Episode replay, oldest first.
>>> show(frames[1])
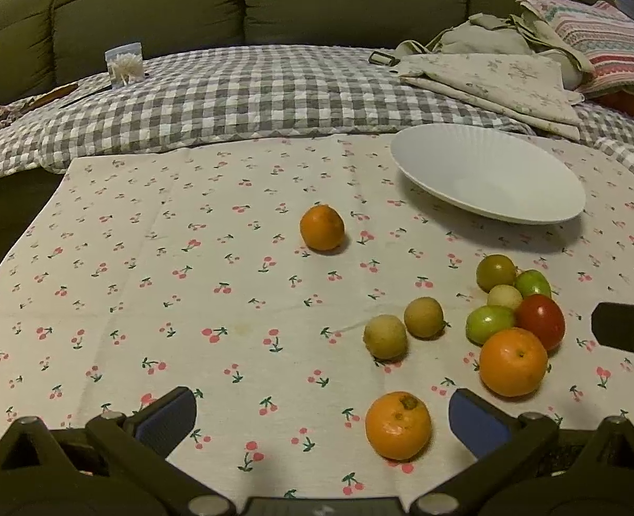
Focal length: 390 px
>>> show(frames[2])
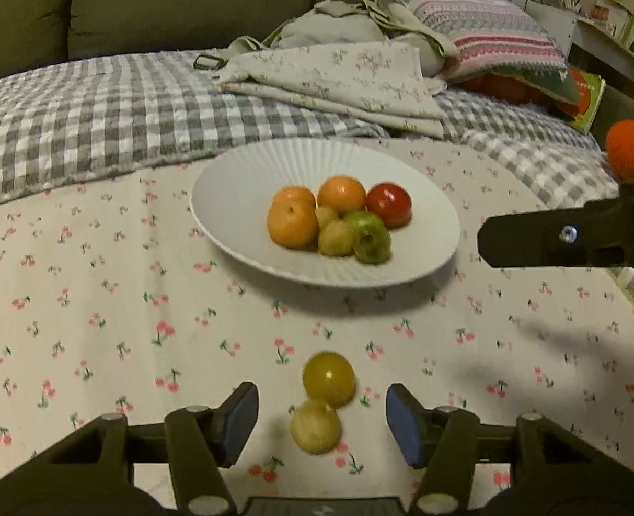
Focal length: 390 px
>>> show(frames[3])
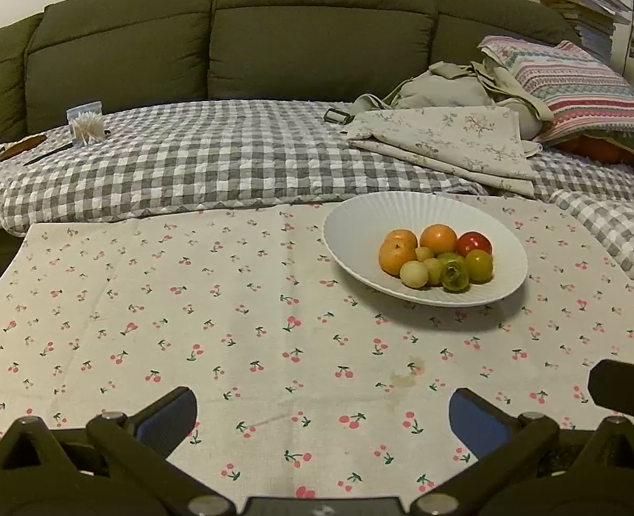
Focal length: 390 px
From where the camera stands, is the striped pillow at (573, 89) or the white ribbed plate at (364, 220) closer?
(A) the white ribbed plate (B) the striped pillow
A

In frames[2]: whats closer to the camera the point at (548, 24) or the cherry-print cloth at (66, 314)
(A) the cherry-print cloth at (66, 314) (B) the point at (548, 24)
A

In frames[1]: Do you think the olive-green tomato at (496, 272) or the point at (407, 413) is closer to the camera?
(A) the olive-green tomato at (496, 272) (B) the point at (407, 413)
B

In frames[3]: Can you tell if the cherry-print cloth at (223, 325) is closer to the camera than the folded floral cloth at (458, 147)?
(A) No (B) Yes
B

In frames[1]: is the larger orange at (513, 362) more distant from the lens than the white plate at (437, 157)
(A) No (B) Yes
A

